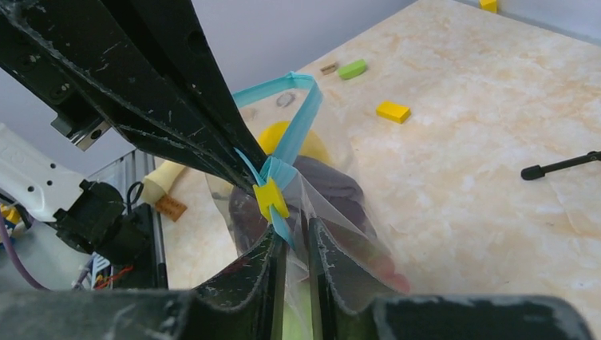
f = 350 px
> Tell me how far into the scene the surface at [519, 211] sits, measured from the camera. (Unit: mm) Reply in plain English.
It's about 372 mm away.
> Camera distance of the surface at [38, 114] (mm)? Reply in plain English.
It's 679 mm away.
> How much depth separates the surface at [61, 90] from the surface at [452, 13] (mm)? Reply in plain English.
551 mm, approximately.
> What distance separates the surface at [78, 45] from the camera (mm)? Reply in plain English.
103 mm.
